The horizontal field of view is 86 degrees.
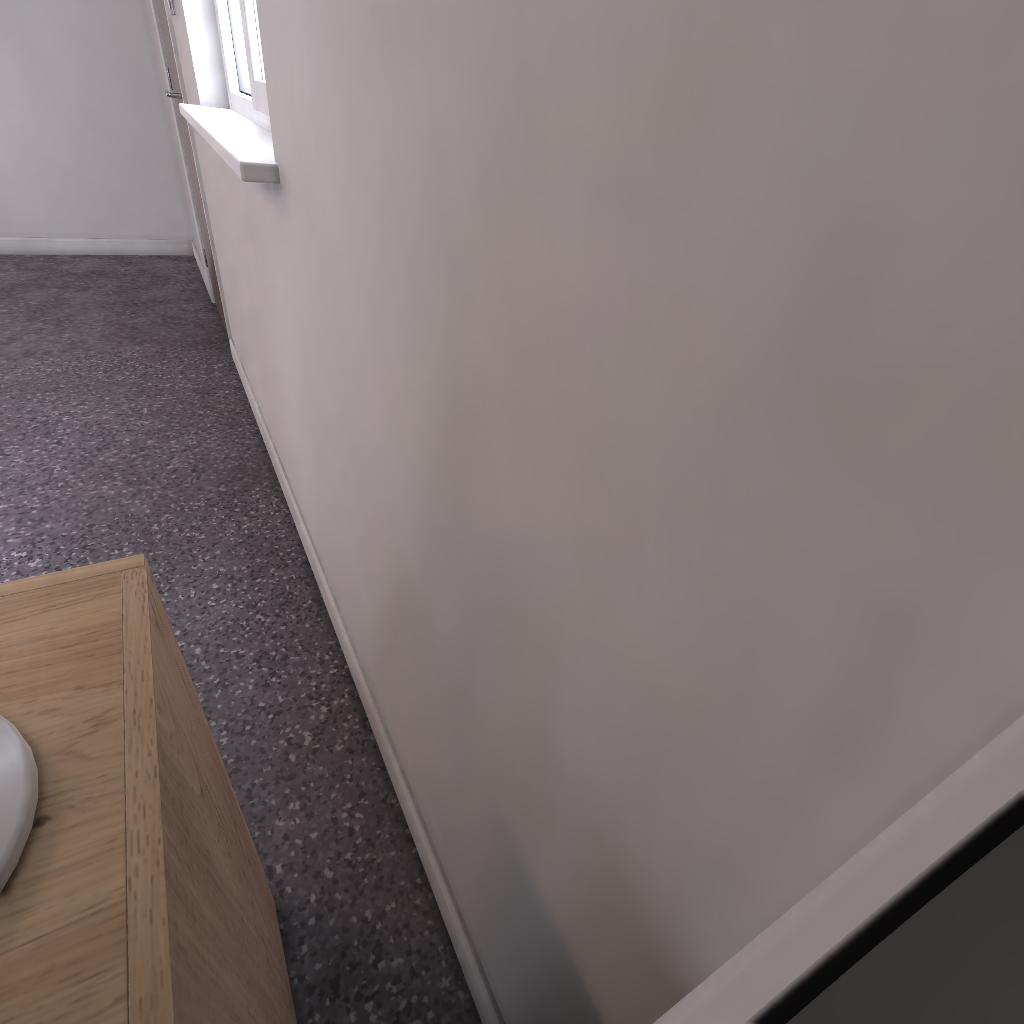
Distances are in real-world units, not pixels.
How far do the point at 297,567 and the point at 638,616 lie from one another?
4.801 feet

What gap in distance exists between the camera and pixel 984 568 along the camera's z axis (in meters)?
0.16

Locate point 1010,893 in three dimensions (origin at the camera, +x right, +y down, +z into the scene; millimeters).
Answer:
(162, 124, 177)

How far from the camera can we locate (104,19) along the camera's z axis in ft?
10.20

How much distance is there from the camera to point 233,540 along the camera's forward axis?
5.420 ft

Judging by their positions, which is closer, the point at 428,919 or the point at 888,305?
the point at 888,305

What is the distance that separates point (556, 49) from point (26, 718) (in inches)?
20.06

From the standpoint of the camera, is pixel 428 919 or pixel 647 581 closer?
pixel 647 581

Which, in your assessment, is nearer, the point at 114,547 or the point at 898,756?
the point at 898,756

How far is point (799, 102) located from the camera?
0.596ft

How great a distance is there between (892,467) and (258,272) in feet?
5.04

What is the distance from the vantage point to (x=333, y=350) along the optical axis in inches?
33.09

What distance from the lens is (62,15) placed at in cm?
302.7

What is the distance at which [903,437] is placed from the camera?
176 mm

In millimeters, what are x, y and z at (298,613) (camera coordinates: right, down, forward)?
(-574, 273, 1461)

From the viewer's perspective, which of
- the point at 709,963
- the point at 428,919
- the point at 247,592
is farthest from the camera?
the point at 247,592

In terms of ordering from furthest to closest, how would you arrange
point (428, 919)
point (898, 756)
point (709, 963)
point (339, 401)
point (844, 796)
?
point (428, 919), point (339, 401), point (709, 963), point (844, 796), point (898, 756)

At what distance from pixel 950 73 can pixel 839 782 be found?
242 millimetres

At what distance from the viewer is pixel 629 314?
0.889 feet

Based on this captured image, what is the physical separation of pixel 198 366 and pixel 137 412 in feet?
1.57

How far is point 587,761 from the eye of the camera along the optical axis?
1.332 feet

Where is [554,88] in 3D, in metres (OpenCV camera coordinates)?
(0.022, -0.221, 0.284)

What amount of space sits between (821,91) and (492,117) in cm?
22.6
